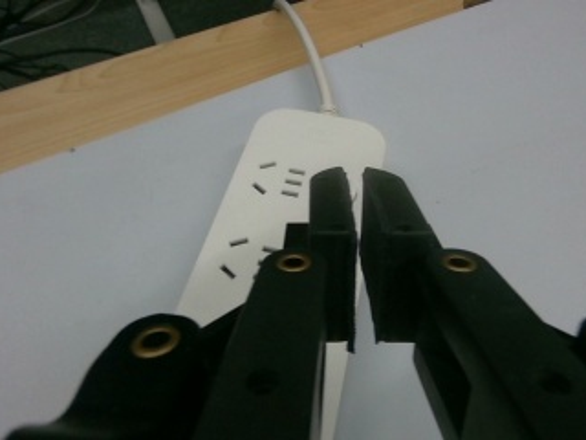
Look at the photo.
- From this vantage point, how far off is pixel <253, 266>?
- 16.2 centimetres
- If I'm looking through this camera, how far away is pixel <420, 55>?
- 27.9 centimetres
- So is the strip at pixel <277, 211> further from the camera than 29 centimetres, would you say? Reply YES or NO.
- NO
